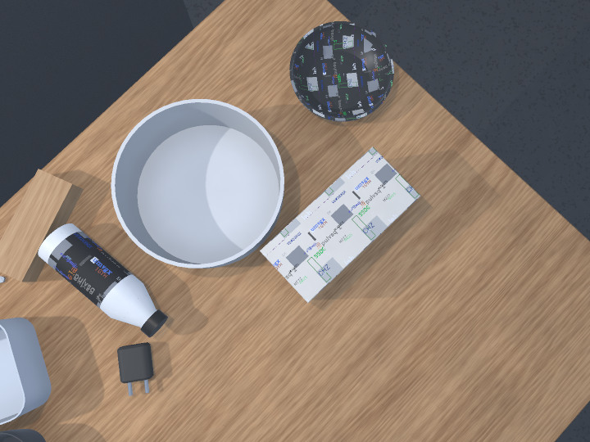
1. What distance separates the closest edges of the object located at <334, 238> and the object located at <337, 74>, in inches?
roughly 2 in
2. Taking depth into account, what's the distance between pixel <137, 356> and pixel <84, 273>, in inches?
roughly 4 in
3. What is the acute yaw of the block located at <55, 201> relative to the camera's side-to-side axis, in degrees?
roughly 66°
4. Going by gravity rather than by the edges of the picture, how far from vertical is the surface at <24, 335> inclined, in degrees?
roughly 0°
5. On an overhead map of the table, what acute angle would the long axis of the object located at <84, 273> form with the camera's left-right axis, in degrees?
roughly 39°
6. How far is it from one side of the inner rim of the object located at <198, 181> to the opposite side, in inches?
roughly 7 in
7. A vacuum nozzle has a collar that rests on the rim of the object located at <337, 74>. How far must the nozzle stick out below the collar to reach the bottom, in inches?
roughly 1 in
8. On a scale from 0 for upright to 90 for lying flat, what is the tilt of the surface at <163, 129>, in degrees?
roughly 3°
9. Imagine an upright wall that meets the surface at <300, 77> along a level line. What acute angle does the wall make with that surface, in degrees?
roughly 46°
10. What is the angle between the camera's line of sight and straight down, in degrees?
roughly 7°
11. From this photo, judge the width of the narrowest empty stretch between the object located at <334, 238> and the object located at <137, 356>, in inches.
roughly 7 in
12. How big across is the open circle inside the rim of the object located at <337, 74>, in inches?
roughly 5 in
